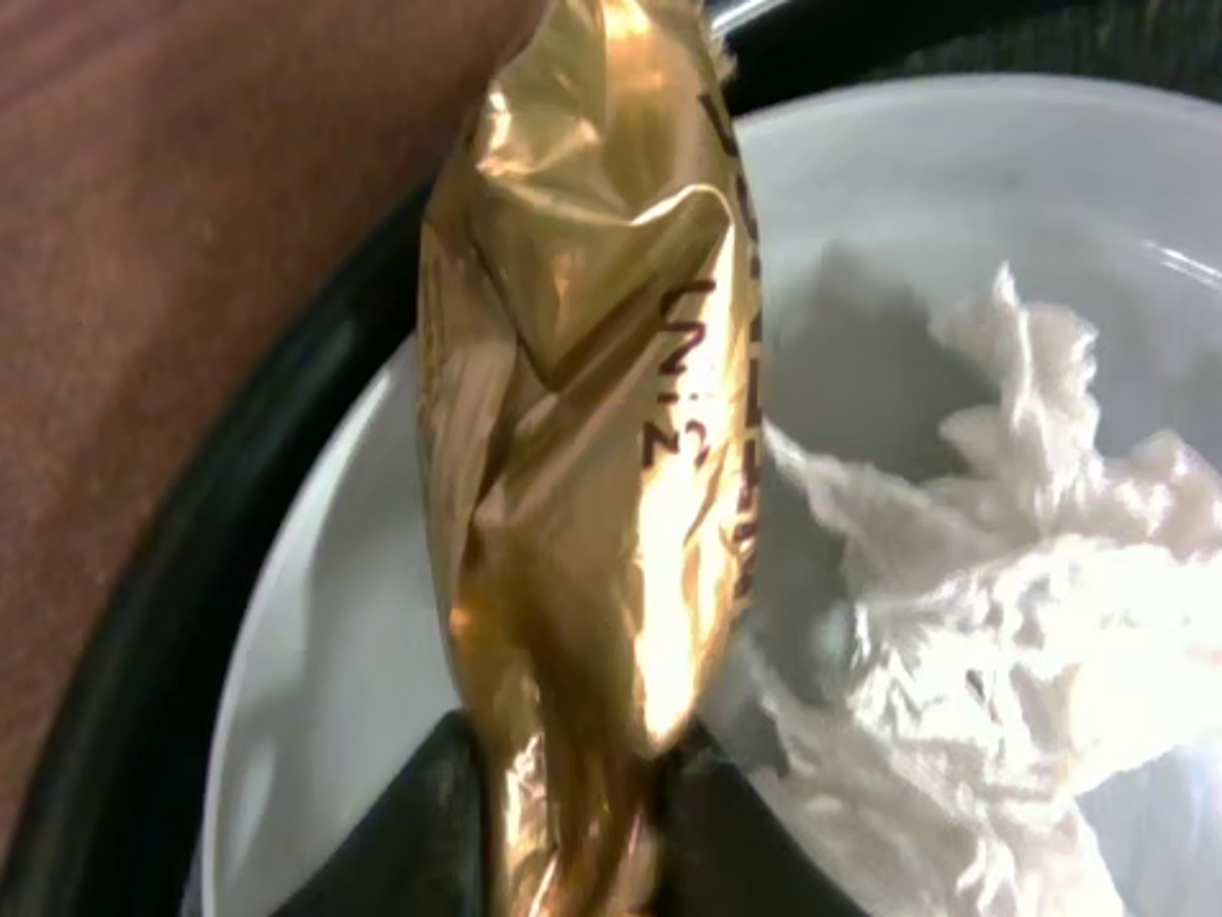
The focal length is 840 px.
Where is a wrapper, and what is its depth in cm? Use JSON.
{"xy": [589, 232], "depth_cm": 8.3}
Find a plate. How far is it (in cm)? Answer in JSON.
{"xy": [1177, 219], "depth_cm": 11.3}
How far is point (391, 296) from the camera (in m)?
0.10
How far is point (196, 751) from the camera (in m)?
0.11
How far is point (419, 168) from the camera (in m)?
0.12
